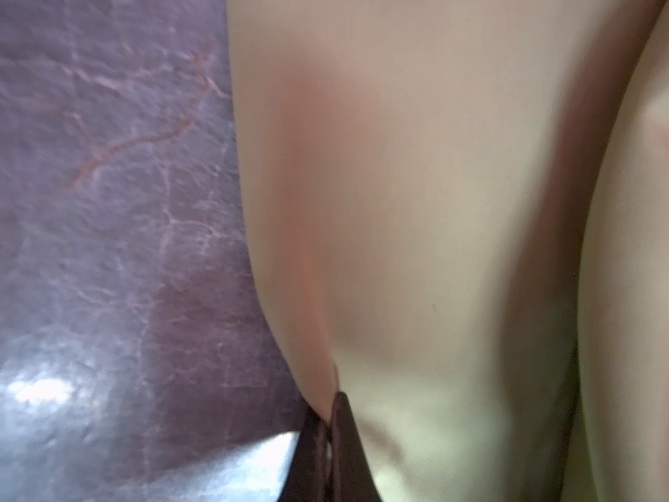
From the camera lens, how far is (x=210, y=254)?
0.077 metres

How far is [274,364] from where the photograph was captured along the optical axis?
8.9 centimetres

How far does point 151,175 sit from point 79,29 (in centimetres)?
3.0

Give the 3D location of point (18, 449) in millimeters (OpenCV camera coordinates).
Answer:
(-75, 44, 65)

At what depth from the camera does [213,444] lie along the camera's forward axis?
8.5 centimetres

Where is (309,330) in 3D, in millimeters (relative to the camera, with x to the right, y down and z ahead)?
(-8, 23, 88)

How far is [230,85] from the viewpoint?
7.2 cm

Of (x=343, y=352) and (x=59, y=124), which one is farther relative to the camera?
(x=343, y=352)

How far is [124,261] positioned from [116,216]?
0.034 ft

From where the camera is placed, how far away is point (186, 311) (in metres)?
0.076

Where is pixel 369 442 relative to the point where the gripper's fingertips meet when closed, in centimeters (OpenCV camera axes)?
(1.6, 1.4, 0.7)

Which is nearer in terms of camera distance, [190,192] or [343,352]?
[190,192]

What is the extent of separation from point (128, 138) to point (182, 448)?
0.263ft

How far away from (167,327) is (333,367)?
5.0cm

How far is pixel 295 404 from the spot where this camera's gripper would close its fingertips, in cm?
1.0

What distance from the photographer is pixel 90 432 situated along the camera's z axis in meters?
0.071

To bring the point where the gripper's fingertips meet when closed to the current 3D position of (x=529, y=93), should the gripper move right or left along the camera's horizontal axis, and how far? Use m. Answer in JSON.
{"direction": "right", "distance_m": 0.063}

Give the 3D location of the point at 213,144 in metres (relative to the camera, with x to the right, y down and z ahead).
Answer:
(-0.032, -0.026, 0.073)

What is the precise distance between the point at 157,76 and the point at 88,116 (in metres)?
0.017

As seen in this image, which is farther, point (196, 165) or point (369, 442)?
point (369, 442)

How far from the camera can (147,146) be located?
67 millimetres

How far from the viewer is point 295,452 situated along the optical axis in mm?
69

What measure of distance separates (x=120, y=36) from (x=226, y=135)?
0.028 meters

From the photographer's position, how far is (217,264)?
0.255 feet
